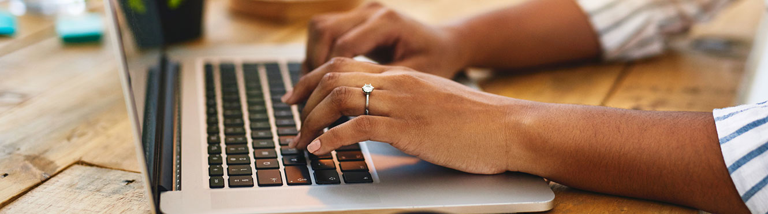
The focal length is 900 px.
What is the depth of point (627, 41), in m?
1.088
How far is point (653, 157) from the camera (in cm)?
72.8
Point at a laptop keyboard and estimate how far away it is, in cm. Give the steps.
Pixel: (265, 133)
Endpoints: (206, 90), (364, 183)
Span in the image = sqrt((364 - 206)^2 + (183 - 90)^2) = 183 px
Real span ≈ 16.0 cm
Distance = focal length * real span / span in the image = 900 * 16.0 / 183 = 78.7 cm
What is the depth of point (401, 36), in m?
0.957
